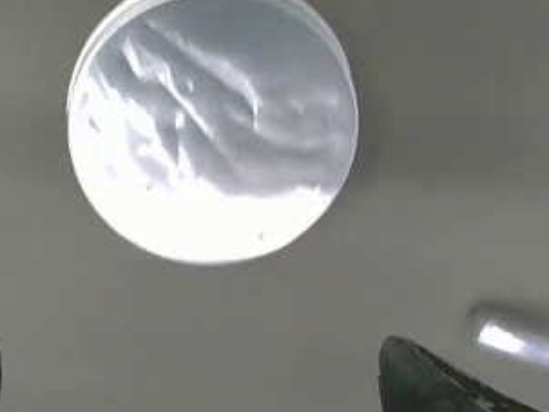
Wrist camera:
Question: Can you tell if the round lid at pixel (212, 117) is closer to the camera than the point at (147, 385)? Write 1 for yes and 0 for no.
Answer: 1

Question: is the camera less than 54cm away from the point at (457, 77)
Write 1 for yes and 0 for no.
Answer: 1

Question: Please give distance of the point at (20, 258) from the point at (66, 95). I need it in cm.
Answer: 5.9cm.

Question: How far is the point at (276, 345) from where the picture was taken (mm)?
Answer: 256mm.

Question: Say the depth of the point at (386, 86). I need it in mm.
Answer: 218mm.

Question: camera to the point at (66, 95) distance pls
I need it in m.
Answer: 0.206m.

